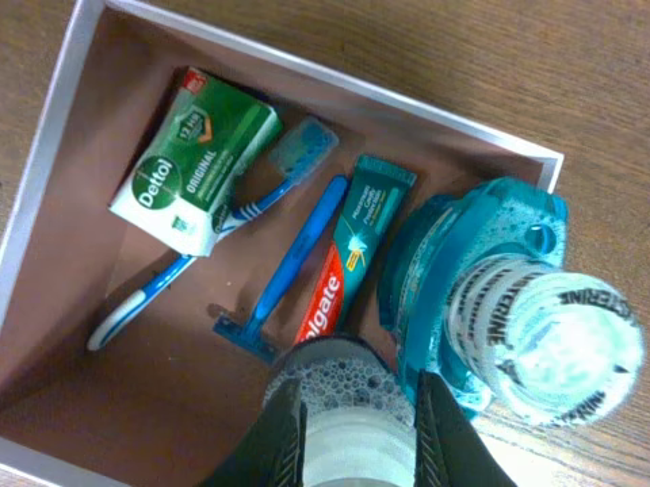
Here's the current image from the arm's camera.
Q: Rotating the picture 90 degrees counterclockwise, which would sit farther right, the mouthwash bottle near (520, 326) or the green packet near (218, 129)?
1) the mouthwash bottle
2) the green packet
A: 1
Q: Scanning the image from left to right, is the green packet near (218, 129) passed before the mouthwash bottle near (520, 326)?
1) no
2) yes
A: 2
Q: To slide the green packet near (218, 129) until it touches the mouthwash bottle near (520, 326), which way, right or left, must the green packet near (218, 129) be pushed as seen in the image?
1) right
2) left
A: 1
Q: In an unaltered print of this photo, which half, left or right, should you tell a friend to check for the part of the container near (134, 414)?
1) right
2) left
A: 2
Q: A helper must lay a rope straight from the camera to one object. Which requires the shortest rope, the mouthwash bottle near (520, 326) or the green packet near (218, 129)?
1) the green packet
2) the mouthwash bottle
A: 2
